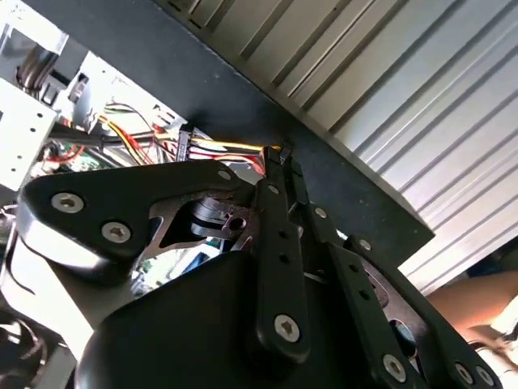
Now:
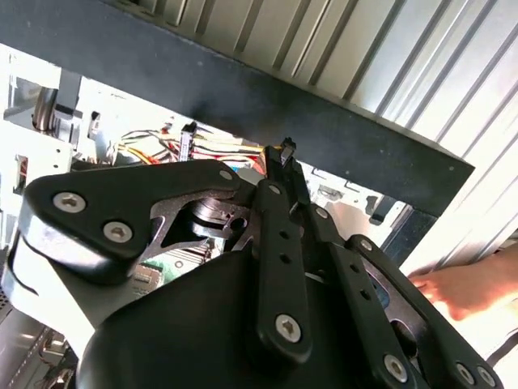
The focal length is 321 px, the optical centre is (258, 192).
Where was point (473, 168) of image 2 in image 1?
[434, 235]
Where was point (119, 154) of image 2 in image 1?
[98, 125]
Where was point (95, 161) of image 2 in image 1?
[68, 124]
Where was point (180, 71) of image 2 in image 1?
[194, 76]
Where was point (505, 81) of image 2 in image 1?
[473, 153]
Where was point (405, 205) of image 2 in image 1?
hidden
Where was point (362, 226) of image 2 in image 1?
hidden
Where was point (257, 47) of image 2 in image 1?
[262, 58]
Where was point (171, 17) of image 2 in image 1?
[187, 1]
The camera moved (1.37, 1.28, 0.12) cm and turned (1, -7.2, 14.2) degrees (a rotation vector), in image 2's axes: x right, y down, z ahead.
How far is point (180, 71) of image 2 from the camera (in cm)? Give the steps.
In image 1: (194, 76)
Lens distortion: small
Corrected for the turn = (194, 76) rotated by (-1, 7.2, -14.2) degrees = (210, 98)
Shift in x = 210 - 180 = 30 px
Pixels from centre = 210 - 258 = -48 px
Depth = (focal length * move right - pixels from centre * move ahead) / shift = (321 * 1.37 - (-48) * 0.12) / 30 = (439.77 - (-5.76)) / 30 = 445.53 / 30 = 14.9 cm
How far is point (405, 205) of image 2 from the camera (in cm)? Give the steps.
In image 1: hidden, so can't triangulate
Depth by eye ~ 19.7 cm
